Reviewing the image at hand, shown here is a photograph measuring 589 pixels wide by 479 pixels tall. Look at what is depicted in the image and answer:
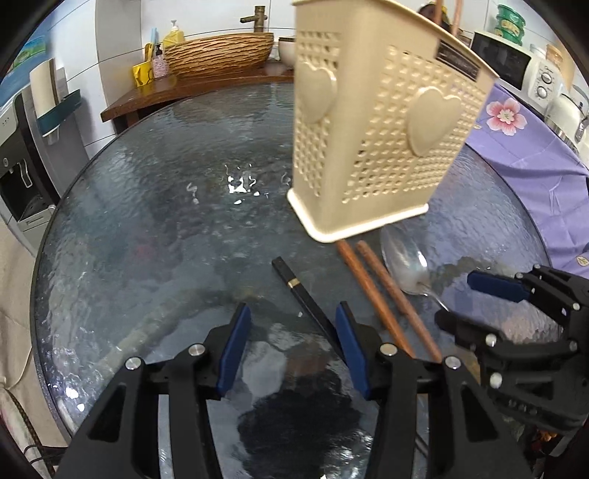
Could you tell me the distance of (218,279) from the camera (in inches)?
5.62

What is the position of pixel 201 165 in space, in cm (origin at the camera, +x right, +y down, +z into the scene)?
(-10.0, -9.0, 21.8)

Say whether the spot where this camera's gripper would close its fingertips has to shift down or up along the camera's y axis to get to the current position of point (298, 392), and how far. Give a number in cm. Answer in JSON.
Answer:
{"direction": "down", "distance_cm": 4.4}

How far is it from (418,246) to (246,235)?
142 mm

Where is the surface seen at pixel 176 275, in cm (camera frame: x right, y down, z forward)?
(-8.2, 1.8, 14.2)

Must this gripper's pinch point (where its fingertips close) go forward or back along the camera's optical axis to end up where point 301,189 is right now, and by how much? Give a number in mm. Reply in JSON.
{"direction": "forward", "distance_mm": 37}

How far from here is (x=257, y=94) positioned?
0.392m

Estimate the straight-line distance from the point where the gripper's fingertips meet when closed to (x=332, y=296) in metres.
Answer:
0.027

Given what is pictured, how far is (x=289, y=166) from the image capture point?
224 mm

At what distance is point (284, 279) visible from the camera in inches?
5.64

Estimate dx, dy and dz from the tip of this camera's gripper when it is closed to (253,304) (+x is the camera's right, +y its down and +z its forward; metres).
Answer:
(-0.025, -0.001, 0.004)

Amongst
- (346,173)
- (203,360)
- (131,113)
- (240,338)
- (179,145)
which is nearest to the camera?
(203,360)

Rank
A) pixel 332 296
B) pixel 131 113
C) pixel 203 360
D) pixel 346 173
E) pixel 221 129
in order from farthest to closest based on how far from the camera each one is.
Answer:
pixel 131 113, pixel 221 129, pixel 332 296, pixel 346 173, pixel 203 360

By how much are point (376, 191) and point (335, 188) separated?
38 millimetres

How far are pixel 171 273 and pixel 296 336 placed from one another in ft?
0.315

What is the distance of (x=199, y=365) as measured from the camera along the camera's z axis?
2.71 inches

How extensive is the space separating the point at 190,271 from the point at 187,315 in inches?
1.27

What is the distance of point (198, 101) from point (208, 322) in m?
0.449

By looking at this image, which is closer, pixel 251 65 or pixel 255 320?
pixel 255 320

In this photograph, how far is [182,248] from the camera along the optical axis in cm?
15.5

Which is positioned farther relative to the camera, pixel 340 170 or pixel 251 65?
pixel 251 65

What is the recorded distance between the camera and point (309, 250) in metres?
0.161

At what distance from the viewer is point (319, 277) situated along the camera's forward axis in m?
0.149

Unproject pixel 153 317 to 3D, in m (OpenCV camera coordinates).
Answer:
(-0.092, 0.045, 0.122)

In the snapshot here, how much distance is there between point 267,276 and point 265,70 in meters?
0.752

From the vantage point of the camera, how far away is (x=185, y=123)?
294 millimetres

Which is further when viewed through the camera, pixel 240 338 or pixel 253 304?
pixel 253 304
